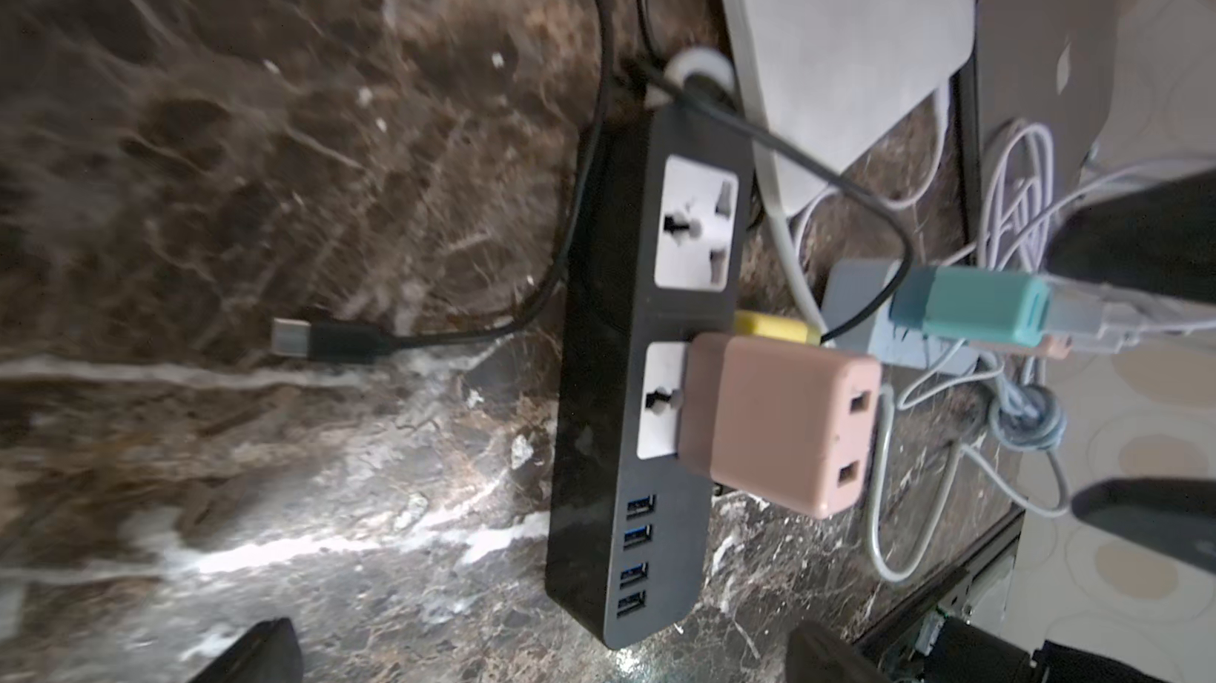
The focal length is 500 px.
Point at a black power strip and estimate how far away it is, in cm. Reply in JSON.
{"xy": [649, 421], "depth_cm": 15.1}
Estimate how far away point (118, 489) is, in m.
0.106
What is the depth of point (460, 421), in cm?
14.9
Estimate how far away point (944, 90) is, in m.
0.274
